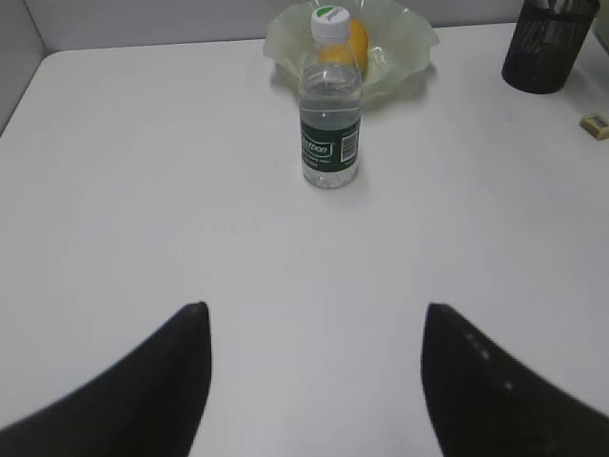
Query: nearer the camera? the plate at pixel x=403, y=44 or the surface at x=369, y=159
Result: The surface at x=369, y=159.
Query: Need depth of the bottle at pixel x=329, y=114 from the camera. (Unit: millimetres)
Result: 417 millimetres.
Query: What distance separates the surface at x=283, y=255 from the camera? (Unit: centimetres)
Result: 42.4 centimetres.
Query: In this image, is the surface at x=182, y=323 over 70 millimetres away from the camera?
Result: Yes.
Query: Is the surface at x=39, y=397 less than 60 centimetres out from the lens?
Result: Yes.
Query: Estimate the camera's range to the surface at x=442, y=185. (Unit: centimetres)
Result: 48.2 centimetres.
